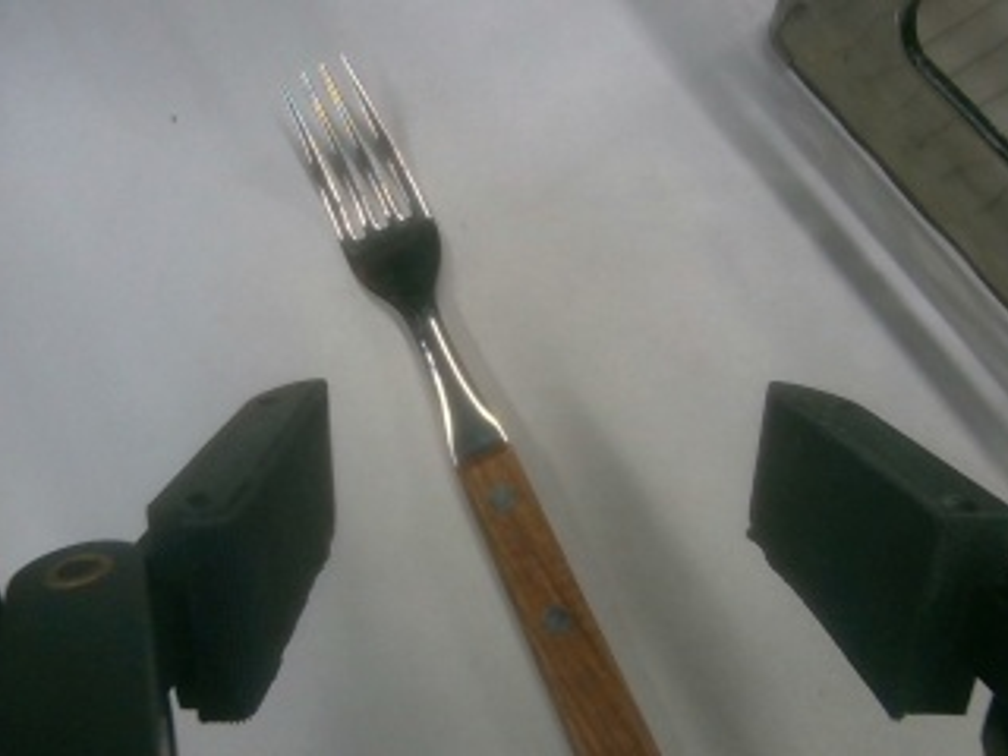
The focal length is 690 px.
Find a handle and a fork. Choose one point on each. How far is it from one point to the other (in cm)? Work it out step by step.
Handle: pixel (587, 685), depth ≈ 14.3 cm
Fork: pixel (385, 228), depth ≈ 17.5 cm
Difference in the image plane ≈ 11.3 cm
Depth difference = 17.5 - 14.3 = 3.2 cm
Distance = sqrt(difference in the image plane^2 + depth difference^2) = sqrt(11.3^2 + 3.2^2) = 11.7 cm
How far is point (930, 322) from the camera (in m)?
0.15
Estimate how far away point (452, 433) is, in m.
0.16
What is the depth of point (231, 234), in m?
0.18
